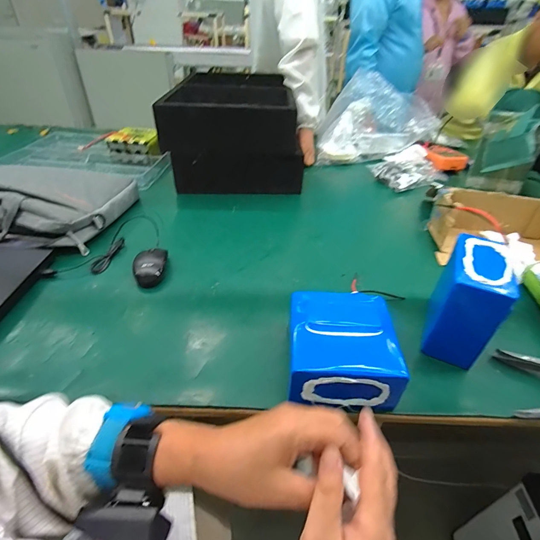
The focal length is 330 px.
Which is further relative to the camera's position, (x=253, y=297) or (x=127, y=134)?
(x=127, y=134)

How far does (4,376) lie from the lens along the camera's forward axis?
0.478 meters

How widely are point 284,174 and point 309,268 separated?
356 mm

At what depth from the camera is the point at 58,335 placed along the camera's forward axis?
20.54 inches

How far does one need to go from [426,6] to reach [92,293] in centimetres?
214.8

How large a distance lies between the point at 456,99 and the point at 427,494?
5.188 ft

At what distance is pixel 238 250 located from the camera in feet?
2.424

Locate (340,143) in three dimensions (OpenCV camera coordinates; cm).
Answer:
(24.9, -44.6, 116.3)

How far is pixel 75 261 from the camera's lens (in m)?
0.676

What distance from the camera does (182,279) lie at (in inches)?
25.38

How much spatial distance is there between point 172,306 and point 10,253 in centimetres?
36.8

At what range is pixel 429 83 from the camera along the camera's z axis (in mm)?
1747

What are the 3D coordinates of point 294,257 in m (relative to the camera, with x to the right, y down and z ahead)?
(0.053, -0.027, 0.729)

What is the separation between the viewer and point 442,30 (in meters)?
1.753

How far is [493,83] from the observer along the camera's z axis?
139.6cm

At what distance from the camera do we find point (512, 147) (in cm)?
80.8

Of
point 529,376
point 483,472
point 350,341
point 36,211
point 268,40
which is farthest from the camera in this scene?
point 268,40

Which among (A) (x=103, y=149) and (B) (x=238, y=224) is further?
(A) (x=103, y=149)

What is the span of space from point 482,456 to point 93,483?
3.839 ft

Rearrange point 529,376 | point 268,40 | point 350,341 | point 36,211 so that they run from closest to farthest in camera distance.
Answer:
point 350,341 < point 529,376 < point 36,211 < point 268,40

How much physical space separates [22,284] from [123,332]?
0.217 m

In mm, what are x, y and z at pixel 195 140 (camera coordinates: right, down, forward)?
(-203, -350, 895)

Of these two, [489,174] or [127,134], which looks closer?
[489,174]
